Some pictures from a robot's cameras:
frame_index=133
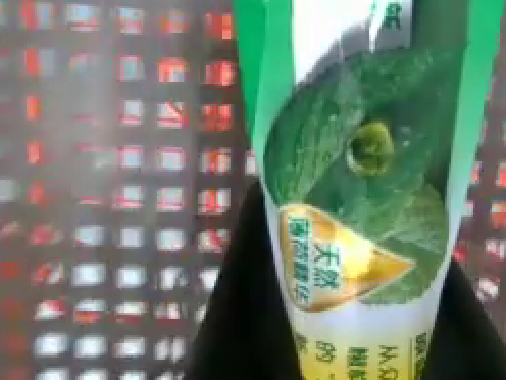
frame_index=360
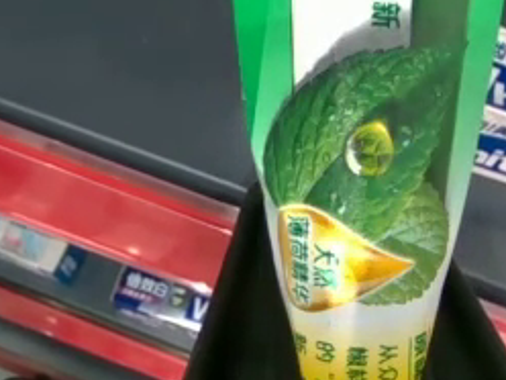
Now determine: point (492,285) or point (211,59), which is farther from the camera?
point (211,59)

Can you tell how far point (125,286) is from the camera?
23.7 inches

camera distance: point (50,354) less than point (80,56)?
no

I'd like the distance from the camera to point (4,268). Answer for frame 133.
7.5 inches

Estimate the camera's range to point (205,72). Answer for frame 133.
6.9 inches

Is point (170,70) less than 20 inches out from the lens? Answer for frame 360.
yes

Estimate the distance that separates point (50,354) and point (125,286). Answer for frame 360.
16.1 inches

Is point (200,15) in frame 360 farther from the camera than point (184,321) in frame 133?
yes

